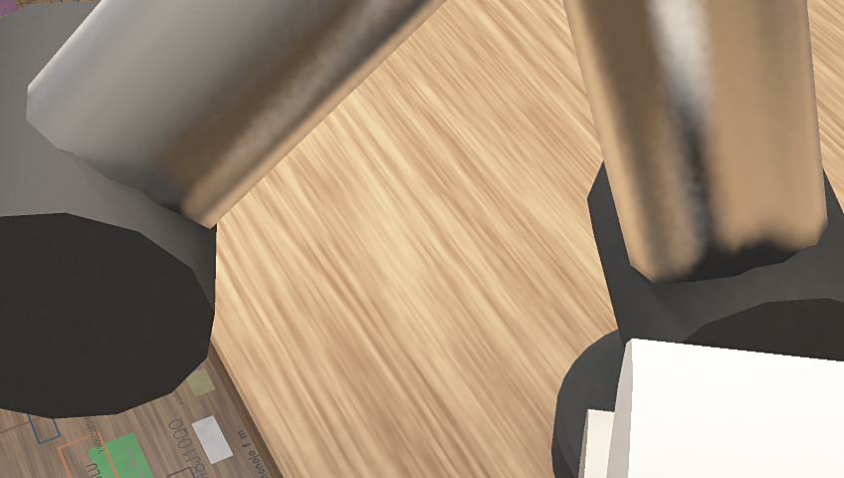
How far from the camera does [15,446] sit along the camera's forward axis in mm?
1598

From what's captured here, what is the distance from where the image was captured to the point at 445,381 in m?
0.656

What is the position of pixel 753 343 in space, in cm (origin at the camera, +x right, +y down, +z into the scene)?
(11.8, 3.7, 47.6)

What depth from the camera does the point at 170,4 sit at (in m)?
0.385

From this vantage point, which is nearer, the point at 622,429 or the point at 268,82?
the point at 622,429

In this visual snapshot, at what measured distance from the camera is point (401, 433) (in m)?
0.635

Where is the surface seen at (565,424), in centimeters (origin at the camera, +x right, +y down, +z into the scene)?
(6.4, 8.3, 59.5)

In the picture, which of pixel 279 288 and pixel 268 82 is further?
pixel 279 288

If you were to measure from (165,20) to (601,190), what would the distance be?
0.226 metres

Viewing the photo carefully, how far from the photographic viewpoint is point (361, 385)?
2.149 feet

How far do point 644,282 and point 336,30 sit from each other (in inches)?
7.06

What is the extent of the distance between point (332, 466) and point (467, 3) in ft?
1.229

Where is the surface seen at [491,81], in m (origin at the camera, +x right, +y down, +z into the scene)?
(0.043, -0.097, 0.823)

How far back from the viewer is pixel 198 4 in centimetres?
37.9

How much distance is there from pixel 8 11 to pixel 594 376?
1.837 m

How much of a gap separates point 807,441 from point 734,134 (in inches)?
10.31

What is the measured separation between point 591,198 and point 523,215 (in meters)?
0.178

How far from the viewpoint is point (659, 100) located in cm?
41.7

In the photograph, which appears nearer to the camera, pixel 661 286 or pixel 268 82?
pixel 268 82

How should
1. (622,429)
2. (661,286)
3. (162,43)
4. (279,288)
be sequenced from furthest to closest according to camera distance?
(279,288), (661,286), (162,43), (622,429)

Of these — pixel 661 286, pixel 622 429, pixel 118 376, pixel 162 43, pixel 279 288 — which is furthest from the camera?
pixel 279 288

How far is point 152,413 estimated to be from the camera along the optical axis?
5.354 feet

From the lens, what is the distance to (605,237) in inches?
21.30
